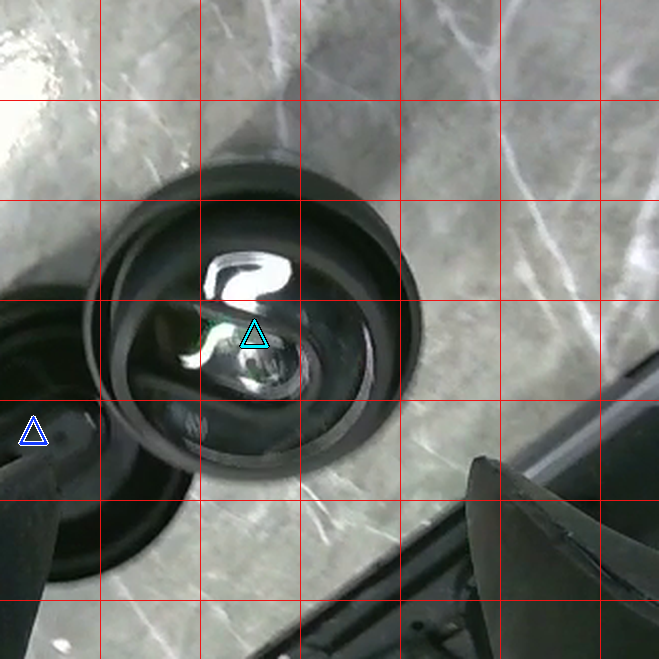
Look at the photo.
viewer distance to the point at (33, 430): 10.3 inches
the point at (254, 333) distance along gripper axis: 2.0 inches
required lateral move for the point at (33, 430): left
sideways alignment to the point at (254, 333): 0.1 inches left
